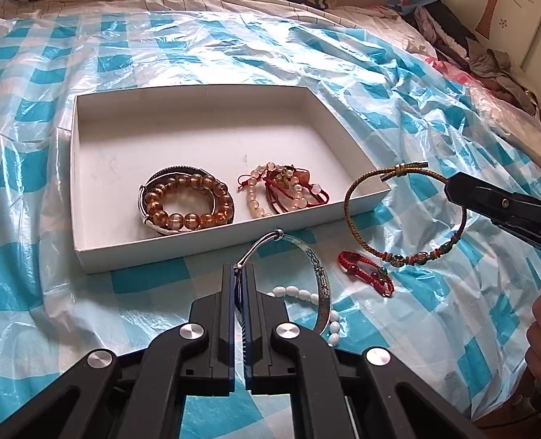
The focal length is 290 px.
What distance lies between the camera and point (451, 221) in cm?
34.0

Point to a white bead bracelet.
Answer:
(300, 294)

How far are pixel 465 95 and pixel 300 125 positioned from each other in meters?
0.60

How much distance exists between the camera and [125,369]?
67 mm

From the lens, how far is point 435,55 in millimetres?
935

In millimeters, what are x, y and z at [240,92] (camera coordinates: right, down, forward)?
(-33, -151, 327)

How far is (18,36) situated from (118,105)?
421 millimetres

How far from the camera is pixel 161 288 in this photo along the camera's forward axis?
19.1 centimetres

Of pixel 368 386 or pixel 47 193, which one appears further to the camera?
pixel 47 193

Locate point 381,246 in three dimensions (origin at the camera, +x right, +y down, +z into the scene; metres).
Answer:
(0.112, 0.028, 0.281)

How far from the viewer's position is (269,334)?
8.4cm

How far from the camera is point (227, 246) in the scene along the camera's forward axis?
22.8 centimetres

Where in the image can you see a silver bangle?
[317, 269]

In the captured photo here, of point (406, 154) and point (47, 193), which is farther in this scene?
point (406, 154)

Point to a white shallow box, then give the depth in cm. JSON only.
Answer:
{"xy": [157, 251], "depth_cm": 19.1}

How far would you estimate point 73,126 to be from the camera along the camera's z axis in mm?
207

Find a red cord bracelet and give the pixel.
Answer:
[365,269]

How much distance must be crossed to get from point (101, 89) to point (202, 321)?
35.3 cm

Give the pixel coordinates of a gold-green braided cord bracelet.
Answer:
(400, 259)

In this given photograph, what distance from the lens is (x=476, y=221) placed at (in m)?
0.33

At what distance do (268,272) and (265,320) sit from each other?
0.14 meters

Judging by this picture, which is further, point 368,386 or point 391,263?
point 391,263

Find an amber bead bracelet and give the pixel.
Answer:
[182, 202]
